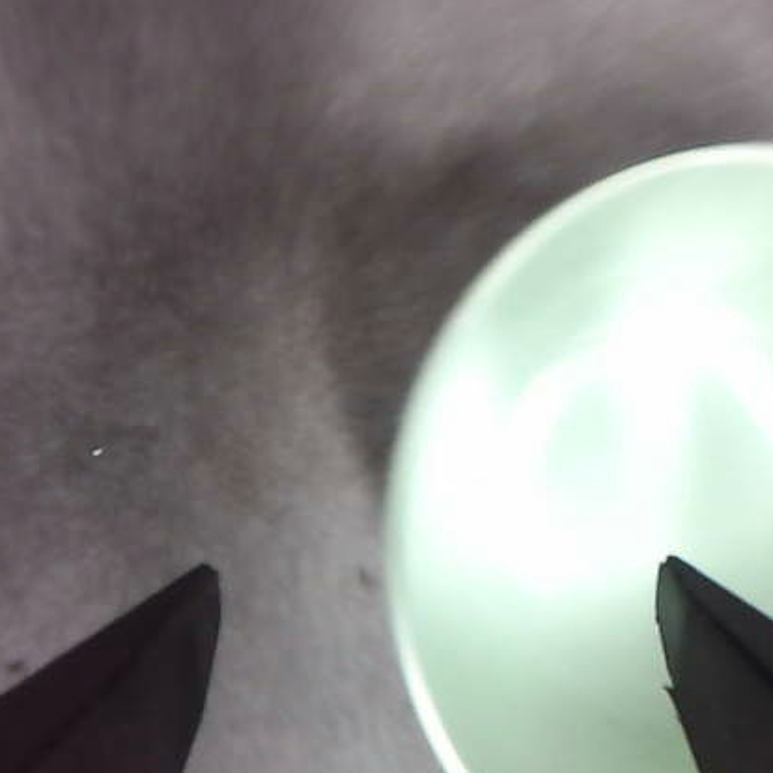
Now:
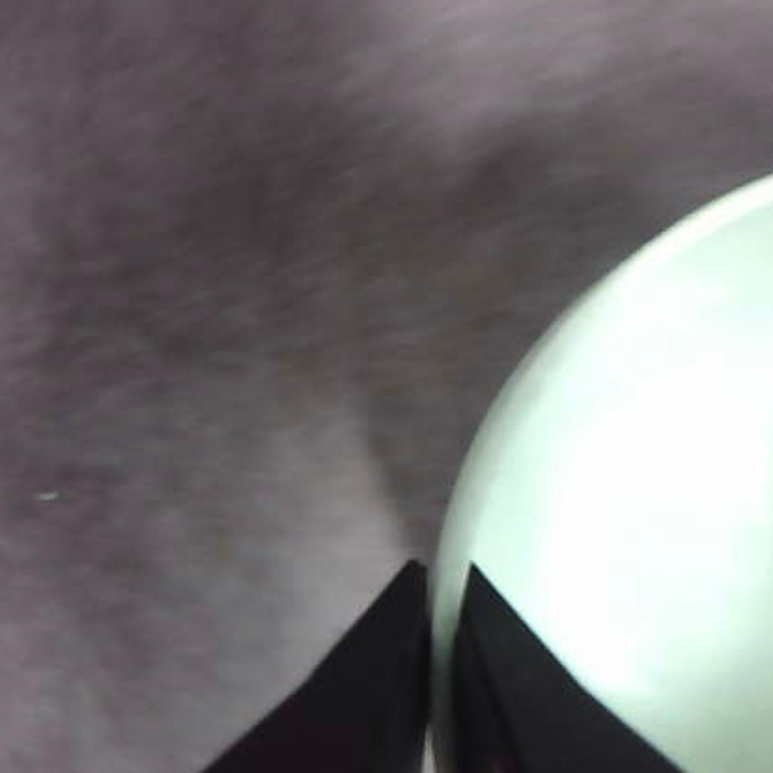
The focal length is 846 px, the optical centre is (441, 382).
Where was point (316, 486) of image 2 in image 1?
[323, 441]
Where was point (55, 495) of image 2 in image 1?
[103, 451]
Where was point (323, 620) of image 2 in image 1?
[332, 557]
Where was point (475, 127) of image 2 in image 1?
[447, 137]
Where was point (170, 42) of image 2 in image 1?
[193, 73]
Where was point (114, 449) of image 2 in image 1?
[152, 411]
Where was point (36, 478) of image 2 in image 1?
[87, 438]
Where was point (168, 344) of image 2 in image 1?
[196, 322]
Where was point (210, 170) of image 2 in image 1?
[227, 177]
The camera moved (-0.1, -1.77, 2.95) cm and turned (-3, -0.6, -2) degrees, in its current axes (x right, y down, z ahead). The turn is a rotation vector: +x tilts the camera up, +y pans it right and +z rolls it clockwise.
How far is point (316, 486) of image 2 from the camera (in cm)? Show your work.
Same point in image 1: (323, 441)
Lens distortion: small
With the camera's turn undone = (323, 441) rotated by (3, 0.6, 2) degrees = (331, 393)
Disparity in y = 393 - 486 = -93 px
Pixels from centre = 393 - 382 = 11 px
Depth = (focal length * move down - pixels from centre * move ahead) / disparity = (846 * (-1.77) - 11 * 2.95) / (-93) = (-1497.42 - 32.45) / (-93) = -1529.87 / (-93) = 16.5 cm
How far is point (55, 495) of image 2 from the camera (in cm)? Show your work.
Same point in image 1: (103, 451)
Lens distortion: small
With the camera's turn undone = (103, 451) rotated by (3, 0.6, 2) degrees = (113, 395)
Disparity in y = 395 - 495 = -100 px
Pixels from centre = 395 - 382 = 13 px
Depth = (focal length * move down - pixels from centre * move ahead) / disparity = (846 * (-1.77) - 13 * 2.95) / (-100) = (-1497.42 - 38.35) / (-100) = -1535.77 / (-100) = 15.4 cm
